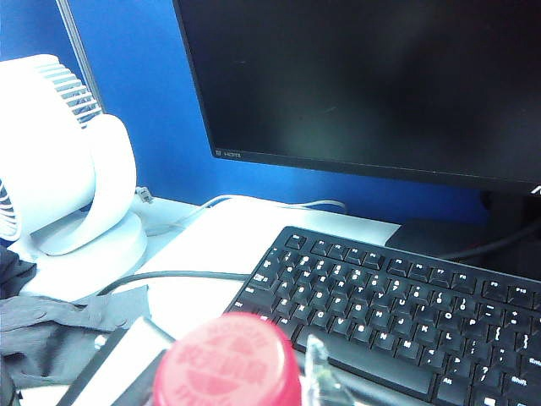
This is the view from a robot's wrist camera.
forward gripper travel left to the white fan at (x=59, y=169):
32.4 centimeters
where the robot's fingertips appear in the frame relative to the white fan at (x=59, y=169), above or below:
below
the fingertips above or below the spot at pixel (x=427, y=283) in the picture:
below
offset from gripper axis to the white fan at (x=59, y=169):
left 24.2 centimeters, down 11.6 centimeters
